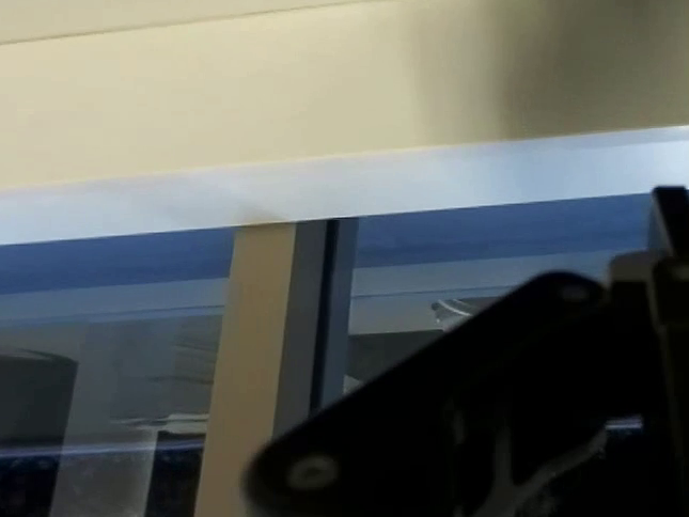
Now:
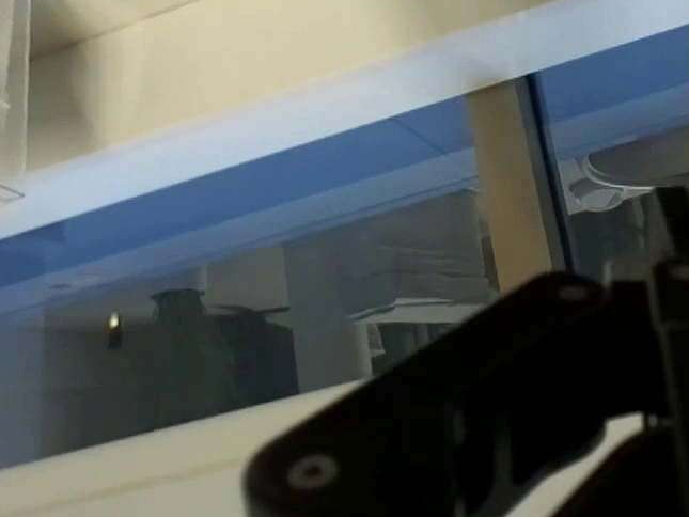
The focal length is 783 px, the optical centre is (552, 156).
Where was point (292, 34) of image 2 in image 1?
[15, 121]
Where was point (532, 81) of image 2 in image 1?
[333, 225]
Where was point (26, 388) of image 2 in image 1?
out of view
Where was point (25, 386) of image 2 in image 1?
out of view
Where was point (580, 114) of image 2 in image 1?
[393, 264]
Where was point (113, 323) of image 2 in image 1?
out of view
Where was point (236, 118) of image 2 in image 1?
out of view
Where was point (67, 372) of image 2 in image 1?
out of view
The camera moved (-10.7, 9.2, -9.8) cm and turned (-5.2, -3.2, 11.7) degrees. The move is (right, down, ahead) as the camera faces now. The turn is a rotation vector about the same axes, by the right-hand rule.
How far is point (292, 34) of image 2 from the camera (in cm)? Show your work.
Same point in image 1: (15, 121)
Lens distortion: small
With the camera's turn undone = (15, 121) rotated by (5.2, 3.2, -11.7) degrees = (73, 154)
Shift in x = 73 − 292 = -219 px
Pixels from centre = 73 − 552 = -479 px
Depth = (focal length × move right − pixels from centre × move ahead) / shift = (783 × (-10.7) − (-479) × (-9.8)) / (-219) = (-8378.1 − 4694.2) / (-219) = -13072.3 / (-219) = 59.7 cm
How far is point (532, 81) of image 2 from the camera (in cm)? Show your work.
Same point in image 1: (333, 225)
Lens distortion: small
With the camera's turn undone = (333, 225) rotated by (5.2, 3.2, -11.7) degrees = (391, 191)
Shift in x = 391 − 532 = -141 px
Pixels from centre = 391 − 552 = -161 px
Depth = (focal length × move right − pixels from centre × move ahead) / shift = (783 × (-10.7) − (-161) × (-9.8)) / (-141) = (-8378.1 − 1577.8) / (-141) = -9955.9 / (-141) = 70.6 cm
